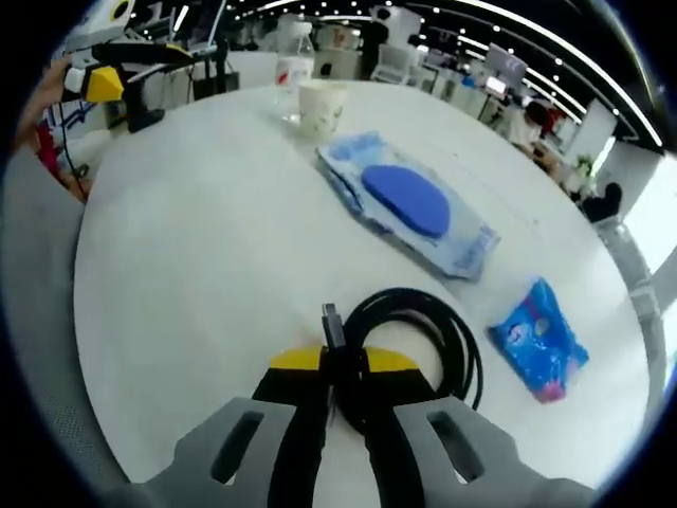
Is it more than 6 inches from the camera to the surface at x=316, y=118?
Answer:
Yes
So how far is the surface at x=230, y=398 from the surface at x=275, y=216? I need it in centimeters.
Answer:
Straight line: 14.9 centimeters.
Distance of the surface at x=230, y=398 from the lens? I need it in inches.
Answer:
Approximately 3.9 inches.
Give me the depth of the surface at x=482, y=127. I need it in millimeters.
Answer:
That's 646 millimeters.
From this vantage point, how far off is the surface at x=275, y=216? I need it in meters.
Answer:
Looks like 0.190 meters.
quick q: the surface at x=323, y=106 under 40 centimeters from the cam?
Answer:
Yes
